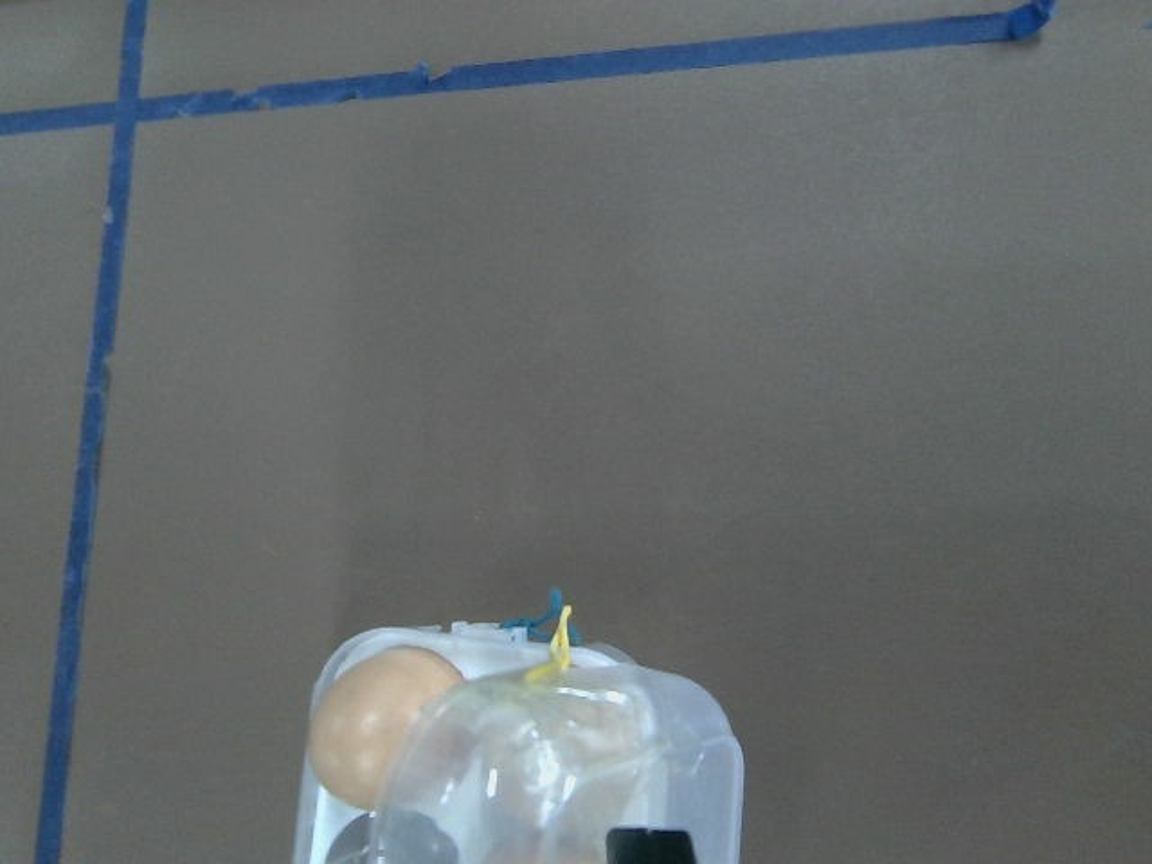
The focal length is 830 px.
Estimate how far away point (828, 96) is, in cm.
28.7
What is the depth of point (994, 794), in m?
0.247
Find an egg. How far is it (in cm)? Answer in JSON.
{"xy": [366, 715], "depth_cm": 22.5}
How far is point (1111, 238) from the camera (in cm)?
26.4
